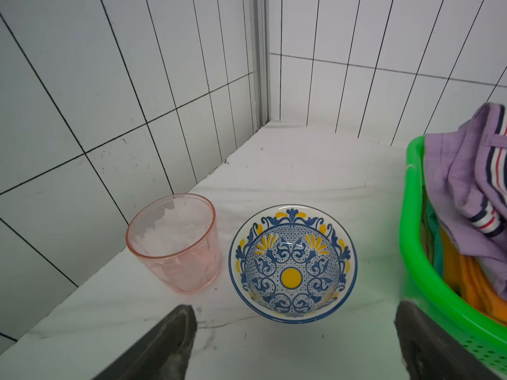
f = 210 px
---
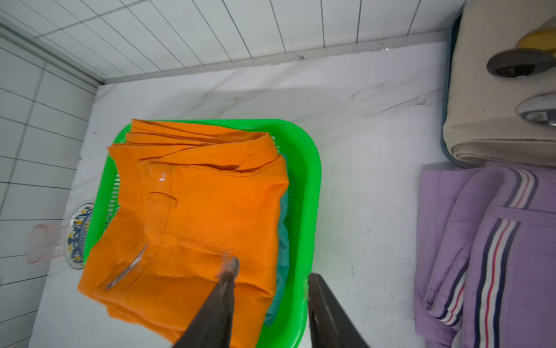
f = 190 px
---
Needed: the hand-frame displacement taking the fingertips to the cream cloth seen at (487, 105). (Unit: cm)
25.5 to the right; 5.2 up; 18.1 forward

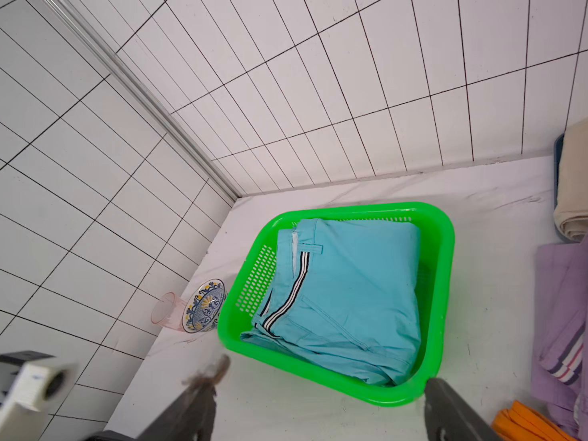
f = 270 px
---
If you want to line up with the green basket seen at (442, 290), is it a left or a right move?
right

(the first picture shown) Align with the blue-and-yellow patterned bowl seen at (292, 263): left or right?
right

